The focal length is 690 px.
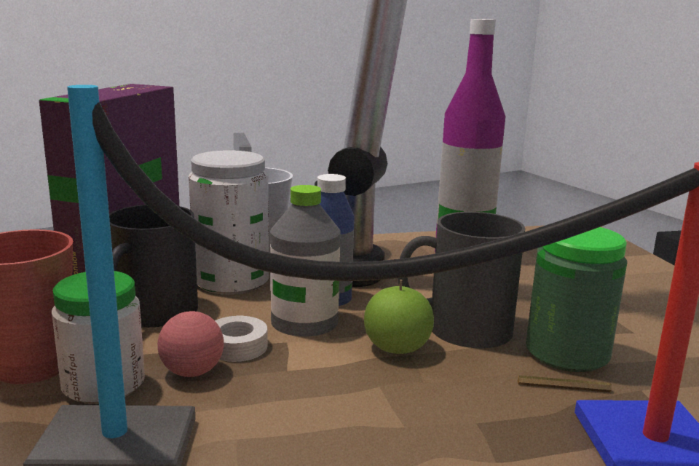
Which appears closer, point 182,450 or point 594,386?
point 182,450

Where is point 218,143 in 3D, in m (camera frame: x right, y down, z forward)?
(-0.678, -0.464, 3.552)

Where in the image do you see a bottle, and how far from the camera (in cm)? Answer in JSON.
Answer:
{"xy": [473, 132], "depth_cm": 83.9}

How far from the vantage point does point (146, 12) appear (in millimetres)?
3193

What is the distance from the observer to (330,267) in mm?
462

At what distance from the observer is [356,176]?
0.766 metres

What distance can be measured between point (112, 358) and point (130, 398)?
0.356 ft

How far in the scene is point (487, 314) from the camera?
66.0cm

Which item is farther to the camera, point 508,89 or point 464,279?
point 508,89

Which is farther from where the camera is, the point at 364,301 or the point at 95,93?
the point at 364,301

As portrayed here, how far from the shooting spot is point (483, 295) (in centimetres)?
65.4

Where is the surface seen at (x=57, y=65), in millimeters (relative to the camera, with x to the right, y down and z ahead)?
(-1302, -746, 3074)

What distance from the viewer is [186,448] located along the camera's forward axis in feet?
1.658

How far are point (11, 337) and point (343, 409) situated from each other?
0.280 meters

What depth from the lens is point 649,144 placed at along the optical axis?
148.96 inches

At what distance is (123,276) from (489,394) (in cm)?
32.6

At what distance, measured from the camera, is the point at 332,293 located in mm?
685

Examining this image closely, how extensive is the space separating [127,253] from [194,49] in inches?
113.55
